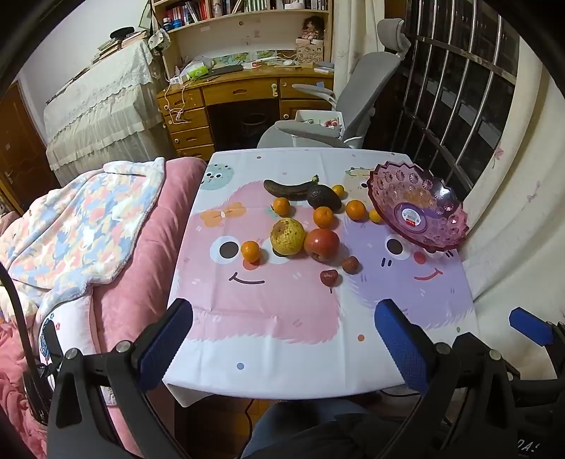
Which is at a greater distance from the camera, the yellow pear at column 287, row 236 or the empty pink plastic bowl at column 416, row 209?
The empty pink plastic bowl

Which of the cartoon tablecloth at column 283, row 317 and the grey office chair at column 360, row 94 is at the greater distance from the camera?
The grey office chair

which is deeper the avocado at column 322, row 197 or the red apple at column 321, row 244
The avocado

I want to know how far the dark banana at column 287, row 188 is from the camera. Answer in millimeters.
507 millimeters

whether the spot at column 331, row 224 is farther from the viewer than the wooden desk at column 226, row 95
No

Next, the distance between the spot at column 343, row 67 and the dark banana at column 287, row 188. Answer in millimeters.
918 millimeters

